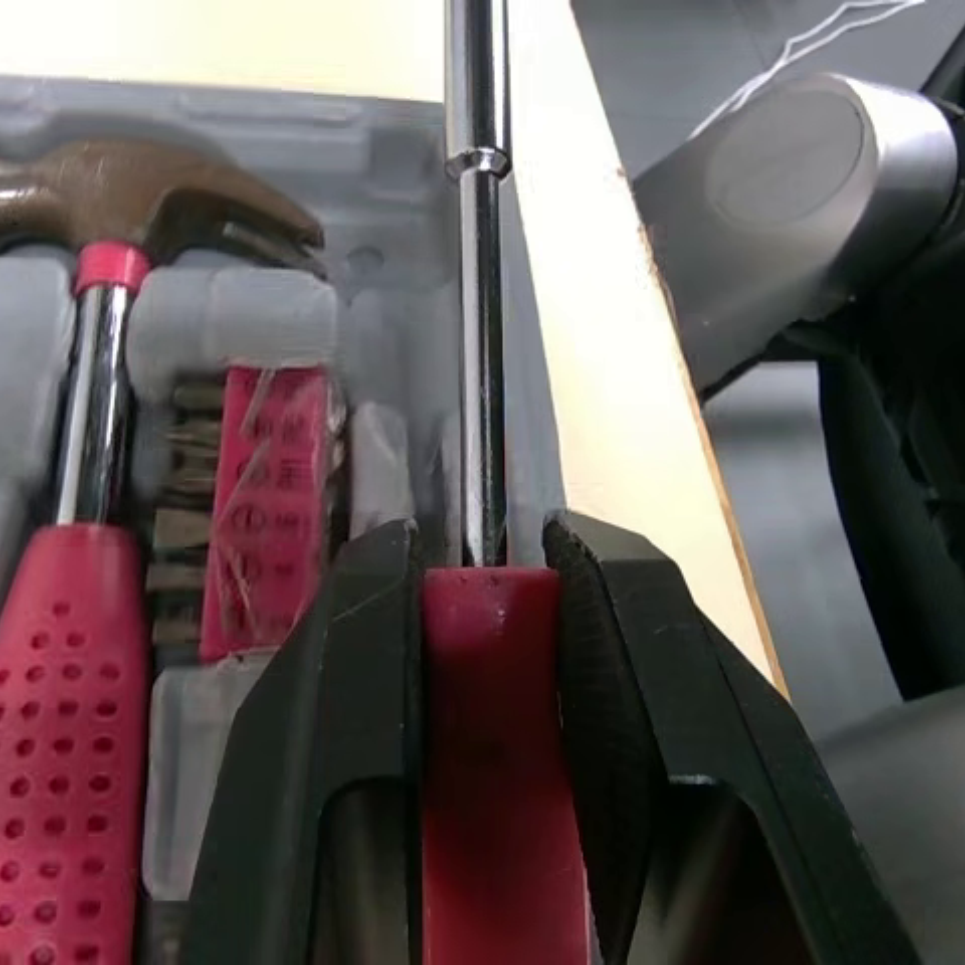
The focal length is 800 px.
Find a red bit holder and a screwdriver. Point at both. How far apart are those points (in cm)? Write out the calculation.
Red bit holder: pixel (260, 501), depth ≈ 12.1 cm
Screwdriver: pixel (479, 300), depth ≈ 10.5 cm
Offset in the image plane ≈ 4.2 cm
Depth offset = 12.1 - 10.5 = 1.6 cm
Total distance = √(offset in the image plane² + depth offset²) = √(4.2² + 1.6²) = 4.5 cm
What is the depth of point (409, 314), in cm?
14.7
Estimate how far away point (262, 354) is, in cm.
13.3
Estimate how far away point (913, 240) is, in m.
0.28
